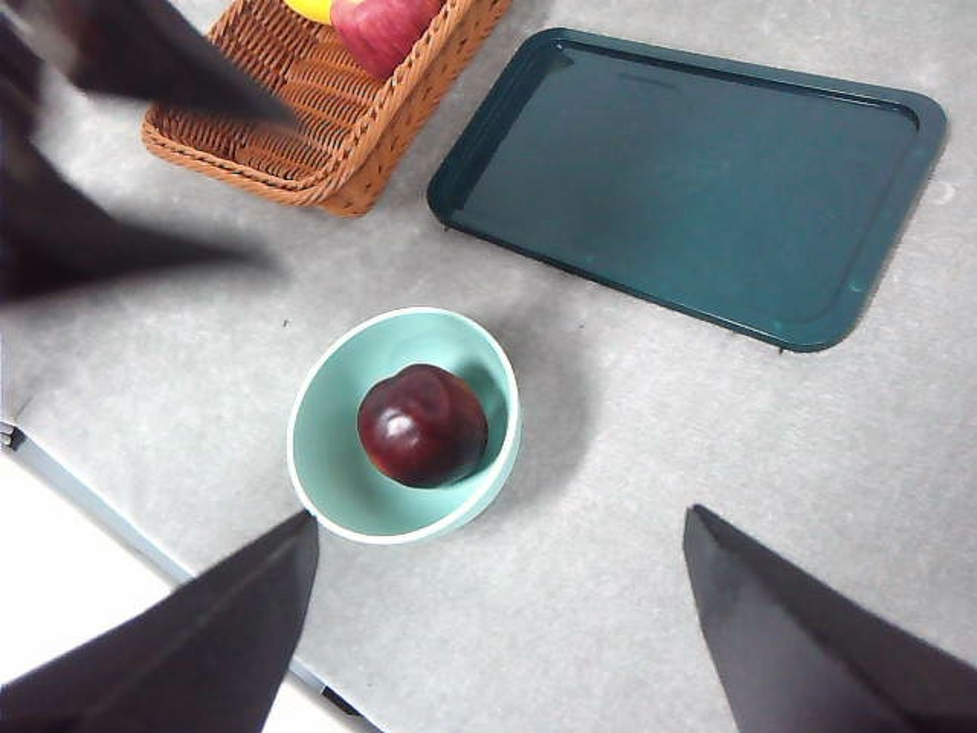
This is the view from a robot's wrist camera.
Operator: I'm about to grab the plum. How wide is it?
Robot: About 2.3 inches.
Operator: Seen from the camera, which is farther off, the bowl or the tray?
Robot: The tray.
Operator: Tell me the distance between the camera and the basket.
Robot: About 20.0 inches.
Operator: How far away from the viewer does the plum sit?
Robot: About 12.1 inches.
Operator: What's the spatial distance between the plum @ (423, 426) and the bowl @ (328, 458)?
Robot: About 2.5 inches.
